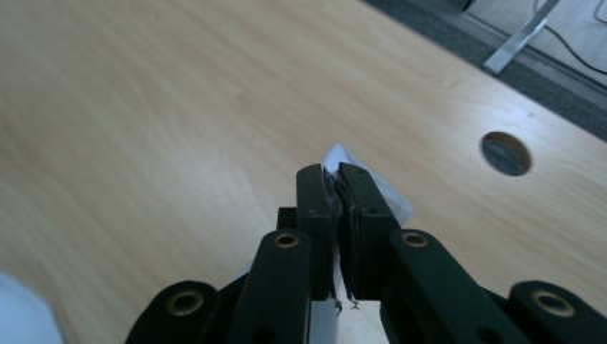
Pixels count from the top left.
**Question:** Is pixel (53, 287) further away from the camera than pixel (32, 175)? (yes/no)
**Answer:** No.

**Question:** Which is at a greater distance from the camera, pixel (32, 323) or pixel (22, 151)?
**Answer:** Pixel (22, 151).

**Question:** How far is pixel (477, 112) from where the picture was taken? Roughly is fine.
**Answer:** 12 in.

